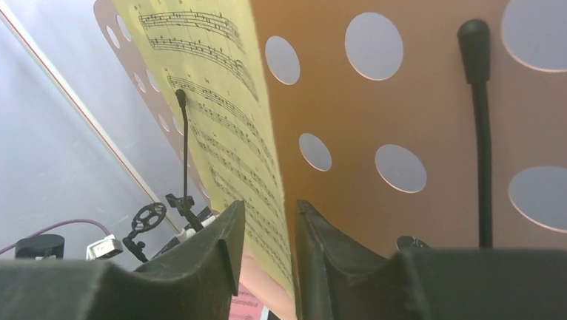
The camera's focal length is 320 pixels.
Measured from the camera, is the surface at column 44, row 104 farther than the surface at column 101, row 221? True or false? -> false
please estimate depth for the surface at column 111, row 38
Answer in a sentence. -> I'd estimate 11.0 inches.
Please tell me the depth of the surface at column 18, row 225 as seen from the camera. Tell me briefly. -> About 31.2 inches from the camera.
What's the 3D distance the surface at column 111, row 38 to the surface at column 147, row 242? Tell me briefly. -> ~35.9 inches
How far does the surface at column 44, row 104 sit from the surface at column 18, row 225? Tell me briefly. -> ~12.5 inches
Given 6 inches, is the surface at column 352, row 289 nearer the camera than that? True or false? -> true
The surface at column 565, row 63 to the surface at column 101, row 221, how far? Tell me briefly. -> ~42.5 inches
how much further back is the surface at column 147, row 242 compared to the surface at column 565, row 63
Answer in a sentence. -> It's 38.8 inches farther away.
